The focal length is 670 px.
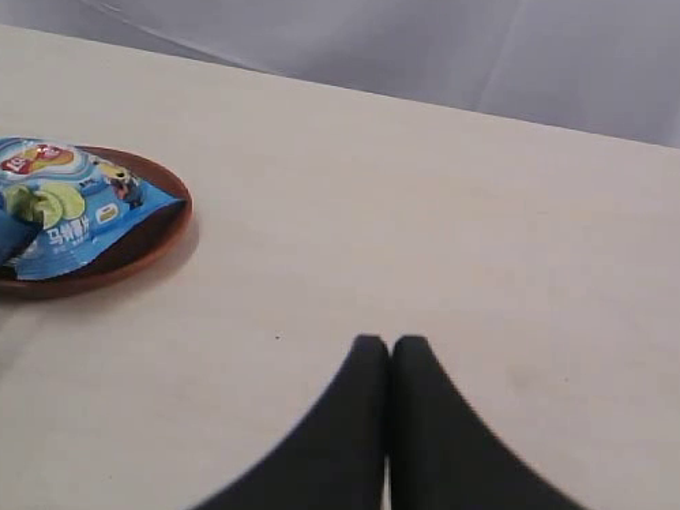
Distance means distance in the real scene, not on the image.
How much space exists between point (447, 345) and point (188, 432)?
0.154 m

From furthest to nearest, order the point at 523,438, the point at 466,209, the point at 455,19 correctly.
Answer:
the point at 455,19
the point at 466,209
the point at 523,438

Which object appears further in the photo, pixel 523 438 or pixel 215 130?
pixel 215 130

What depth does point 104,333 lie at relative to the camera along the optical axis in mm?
370

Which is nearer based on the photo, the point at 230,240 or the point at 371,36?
the point at 230,240

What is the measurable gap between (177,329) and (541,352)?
21.3 centimetres

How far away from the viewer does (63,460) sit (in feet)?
1.015

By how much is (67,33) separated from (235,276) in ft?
2.510

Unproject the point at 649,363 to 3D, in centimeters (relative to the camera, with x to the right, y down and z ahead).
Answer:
(19.0, 6.6, 41.1)

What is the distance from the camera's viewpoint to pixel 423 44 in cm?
86.4

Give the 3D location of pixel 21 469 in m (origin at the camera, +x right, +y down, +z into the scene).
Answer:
(-0.136, 0.092, 0.303)

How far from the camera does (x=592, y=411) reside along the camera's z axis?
0.374 metres

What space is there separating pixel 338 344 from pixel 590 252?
22.4cm

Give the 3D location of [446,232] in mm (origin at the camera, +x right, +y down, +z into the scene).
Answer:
(78, -16, 490)

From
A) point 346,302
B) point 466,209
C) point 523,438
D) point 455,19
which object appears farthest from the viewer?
point 455,19

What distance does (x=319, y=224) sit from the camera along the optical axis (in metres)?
0.478

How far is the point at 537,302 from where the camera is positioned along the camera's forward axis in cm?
44.2

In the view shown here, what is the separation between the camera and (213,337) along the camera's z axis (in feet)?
1.240

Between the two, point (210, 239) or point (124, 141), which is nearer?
point (210, 239)

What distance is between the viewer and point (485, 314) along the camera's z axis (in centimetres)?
42.5

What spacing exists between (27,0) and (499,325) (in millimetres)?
887

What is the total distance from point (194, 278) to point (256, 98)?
0.876ft

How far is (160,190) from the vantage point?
42.9 cm
